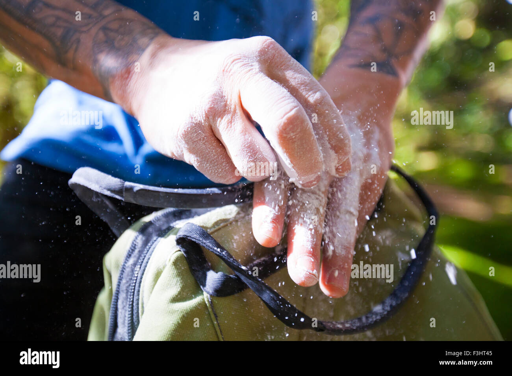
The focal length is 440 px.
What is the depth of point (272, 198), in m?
0.354
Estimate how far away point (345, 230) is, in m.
0.369
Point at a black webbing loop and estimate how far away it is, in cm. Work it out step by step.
Position in the image: (276, 300)
Endpoints: (192, 273), (419, 275)
Size in pixels = sqrt((419 - 192)^2 + (275 - 273)^2) = 227 px
Physical size ≈ 17.0 cm
Distance = focal length * physical size / size in pixels = 440 * 17.0 / 227 = 33.0 cm
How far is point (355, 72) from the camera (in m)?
0.464
